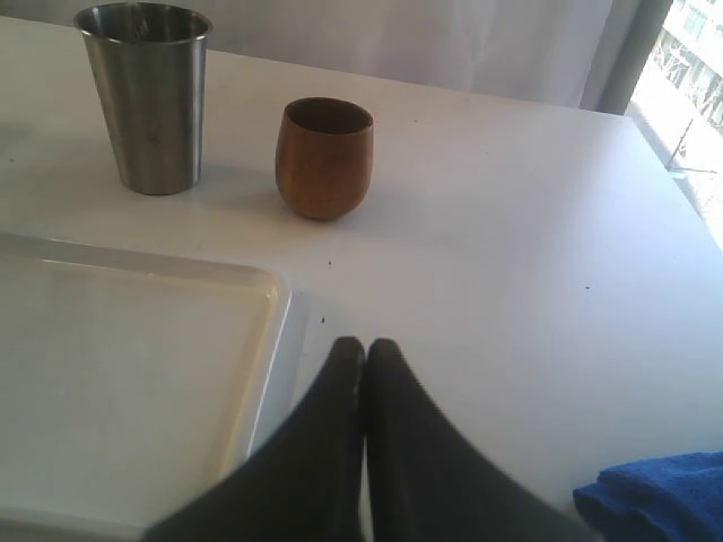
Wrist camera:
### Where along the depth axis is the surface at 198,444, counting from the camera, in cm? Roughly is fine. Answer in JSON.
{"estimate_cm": 27}

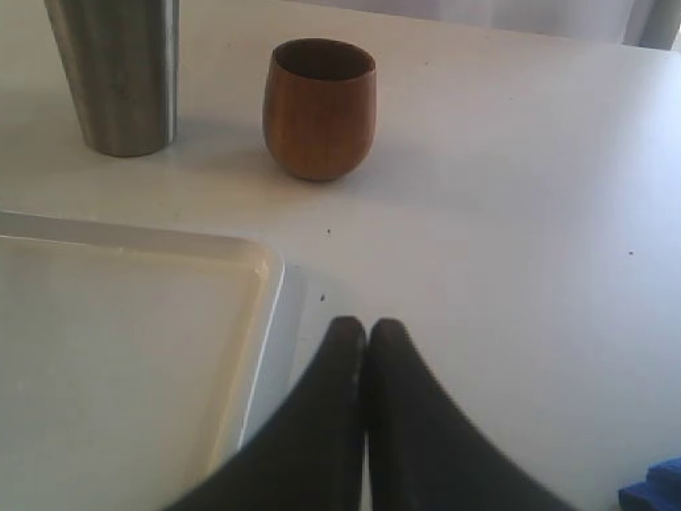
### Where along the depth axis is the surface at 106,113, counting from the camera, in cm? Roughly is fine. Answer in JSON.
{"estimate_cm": 42}

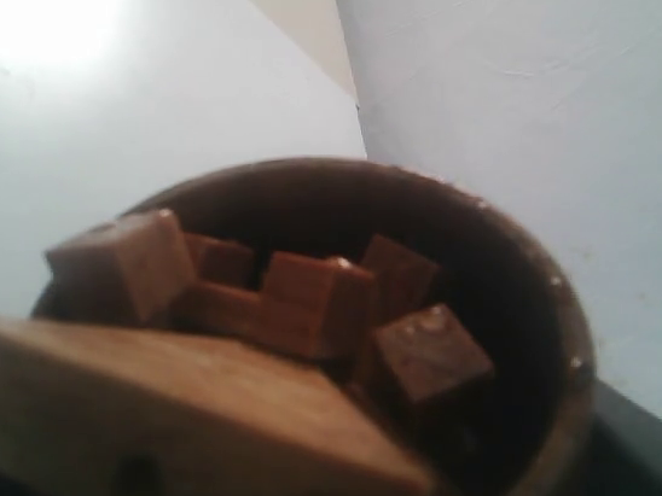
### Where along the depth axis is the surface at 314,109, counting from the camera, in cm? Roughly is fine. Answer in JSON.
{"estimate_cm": 90}

